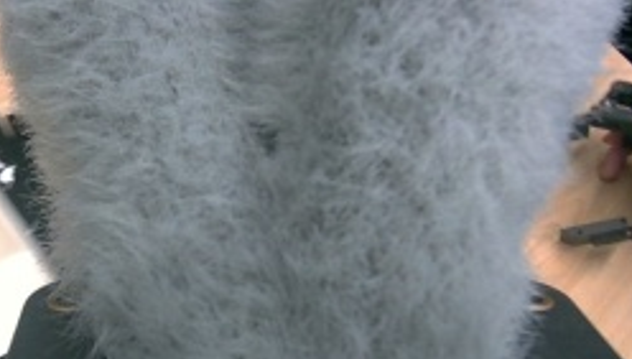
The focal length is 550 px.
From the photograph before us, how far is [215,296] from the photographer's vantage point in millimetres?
60

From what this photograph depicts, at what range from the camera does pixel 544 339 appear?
0.241 feet

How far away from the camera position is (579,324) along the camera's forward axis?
0.253 feet

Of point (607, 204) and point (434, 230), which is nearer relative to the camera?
point (434, 230)

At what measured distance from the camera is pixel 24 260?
28.3 centimetres

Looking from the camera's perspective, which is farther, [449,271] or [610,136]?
[610,136]

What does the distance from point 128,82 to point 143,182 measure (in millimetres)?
12

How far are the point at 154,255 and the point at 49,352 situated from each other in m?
0.019

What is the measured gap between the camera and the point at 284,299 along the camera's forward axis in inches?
2.39

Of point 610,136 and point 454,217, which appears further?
point 610,136

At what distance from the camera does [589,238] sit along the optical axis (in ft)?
1.383

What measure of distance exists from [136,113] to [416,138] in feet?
0.102

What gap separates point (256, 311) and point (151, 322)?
1.2cm

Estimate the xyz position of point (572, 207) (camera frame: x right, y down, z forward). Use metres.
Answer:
(0.198, 0.023, 0.469)

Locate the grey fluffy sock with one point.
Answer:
(299, 171)

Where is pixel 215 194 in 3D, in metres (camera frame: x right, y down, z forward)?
(-0.012, 0.002, 0.062)

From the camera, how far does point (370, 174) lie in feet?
0.196

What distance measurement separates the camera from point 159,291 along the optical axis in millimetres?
60
